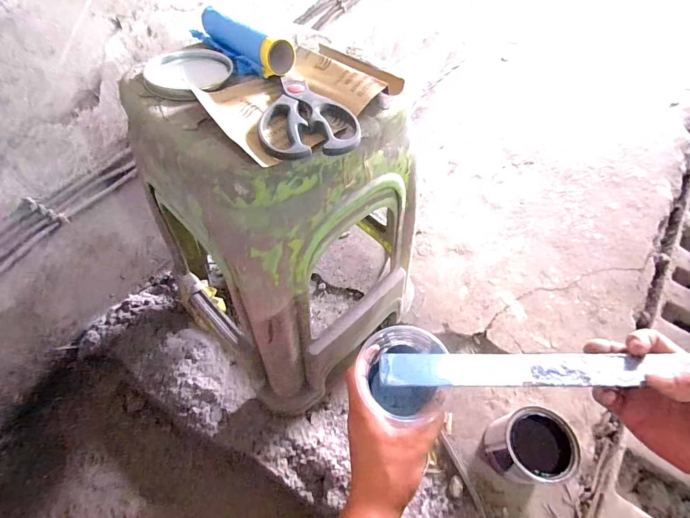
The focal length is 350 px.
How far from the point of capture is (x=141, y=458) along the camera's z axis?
2.206 feet

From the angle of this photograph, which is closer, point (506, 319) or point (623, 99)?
point (506, 319)

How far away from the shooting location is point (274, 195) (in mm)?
328

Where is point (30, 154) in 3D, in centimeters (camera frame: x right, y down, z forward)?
(-48.5, -16.2, 53.8)

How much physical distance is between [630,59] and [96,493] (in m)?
2.023

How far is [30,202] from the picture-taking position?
21.43 inches

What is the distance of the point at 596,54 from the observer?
1326 millimetres

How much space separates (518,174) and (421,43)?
762 mm

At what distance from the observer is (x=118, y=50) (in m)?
0.556

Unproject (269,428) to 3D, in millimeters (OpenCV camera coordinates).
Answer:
(-138, 308, 633)

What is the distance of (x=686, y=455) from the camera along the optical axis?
0.304 metres

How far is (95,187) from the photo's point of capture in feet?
2.049

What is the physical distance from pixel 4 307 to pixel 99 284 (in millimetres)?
152

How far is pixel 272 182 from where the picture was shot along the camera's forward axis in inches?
12.56

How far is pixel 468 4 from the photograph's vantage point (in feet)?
5.145

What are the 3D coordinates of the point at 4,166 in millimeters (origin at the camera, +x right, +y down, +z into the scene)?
(-510, -139, 522)

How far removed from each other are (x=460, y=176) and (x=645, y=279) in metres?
0.510

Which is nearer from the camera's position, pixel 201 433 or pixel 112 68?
pixel 112 68

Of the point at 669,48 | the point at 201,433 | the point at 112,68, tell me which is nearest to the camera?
the point at 112,68

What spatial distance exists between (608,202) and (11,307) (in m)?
1.345

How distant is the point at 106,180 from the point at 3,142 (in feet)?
0.474

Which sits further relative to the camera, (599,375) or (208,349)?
(208,349)

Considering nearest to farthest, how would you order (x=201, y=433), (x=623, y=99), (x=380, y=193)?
(x=380, y=193) < (x=201, y=433) < (x=623, y=99)
